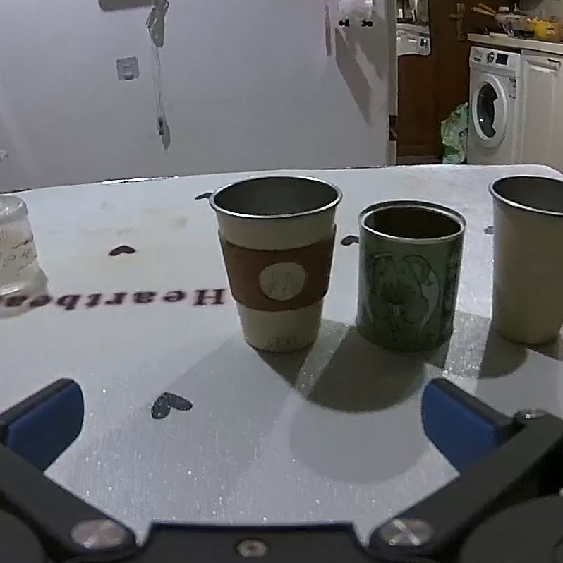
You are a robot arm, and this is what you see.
(1) Check whether the width of the green cup at (412, 243) is under 12 cm.
Solution: Yep.
(2) Tell me the distance from the camera to the green cup at (412, 243). Give it in centimeters.
Solution: Approx. 30.7 cm.
(3) Estimate the camera's range to the grey cup at (545, 224). Give it in centimeters.
Solution: Approx. 28.3 cm.
